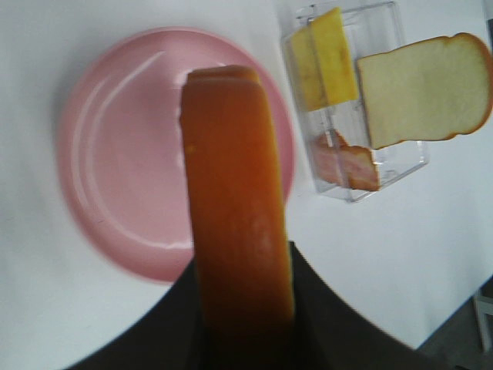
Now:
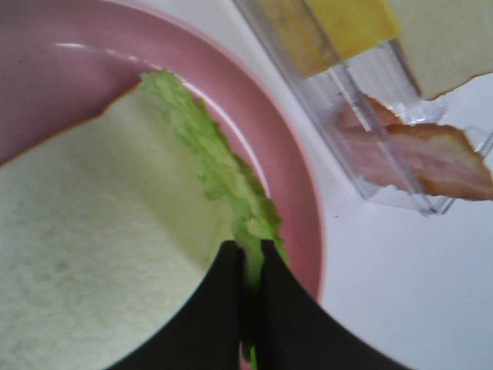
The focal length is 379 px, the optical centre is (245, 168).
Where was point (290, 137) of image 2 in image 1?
[290, 135]
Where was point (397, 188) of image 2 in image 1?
[337, 185]
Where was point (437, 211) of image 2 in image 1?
[354, 200]
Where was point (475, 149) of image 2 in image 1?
[374, 163]
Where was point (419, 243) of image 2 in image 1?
[344, 232]
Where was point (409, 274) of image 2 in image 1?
[332, 247]
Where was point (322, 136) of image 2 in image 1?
[306, 147]
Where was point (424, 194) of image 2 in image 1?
[349, 188]
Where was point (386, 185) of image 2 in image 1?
[332, 182]
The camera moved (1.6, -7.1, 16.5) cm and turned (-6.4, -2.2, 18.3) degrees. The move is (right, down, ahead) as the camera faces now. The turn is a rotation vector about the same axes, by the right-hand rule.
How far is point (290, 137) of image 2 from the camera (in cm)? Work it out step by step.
Match in image 1: (290, 135)
Lens distortion: small
Corrected for the turn = (290, 135) rotated by (6.4, 2.2, -18.3) degrees = (286, 77)
Disparity in y = 77 - 137 = -60 px
Pixels from centre = 77 - 168 = -91 px
Depth = (focal length × move down - pixels from centre × move ahead) / disparity = (379 × (-7.1) - (-91) × 16.5) / (-60) = (-2690.9 - (-1501.5)) / (-60) = -1189.4 / (-60) = 19.8 cm
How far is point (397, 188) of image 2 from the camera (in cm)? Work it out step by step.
Match in image 1: (337, 185)
Lens distortion: small
Corrected for the turn = (337, 185) rotated by (6.4, 2.2, -18.3) degrees = (347, 111)
Disparity in y = 111 - 188 = -77 px
Pixels from centre = 111 - 168 = -57 px
Depth = (focal length × move down - pixels from centre × move ahead) / disparity = (379 × (-7.1) - (-57) × 16.5) / (-77) = (-2690.9 - (-940.5)) / (-77) = -1750.4 / (-77) = 22.7 cm
